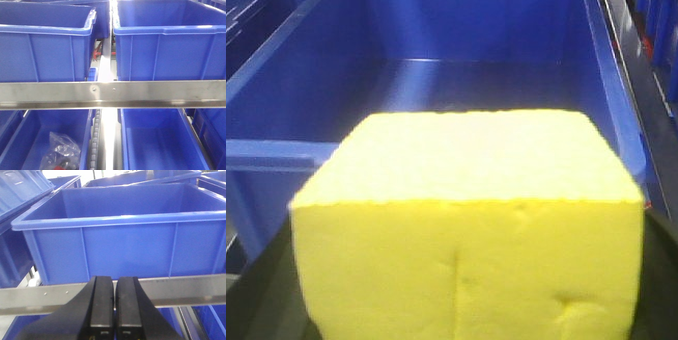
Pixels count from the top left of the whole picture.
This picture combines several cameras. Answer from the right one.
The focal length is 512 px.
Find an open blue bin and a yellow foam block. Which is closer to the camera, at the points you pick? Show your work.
Open blue bin: at (255, 148), depth ≈ 39.8 cm
Yellow foam block: at (471, 239), depth ≈ 7.5 cm
Compare the depths: 7.5 < 39.8
Closer to the camera: yellow foam block
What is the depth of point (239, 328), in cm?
7.5
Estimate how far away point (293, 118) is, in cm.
55.4
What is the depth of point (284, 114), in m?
0.536
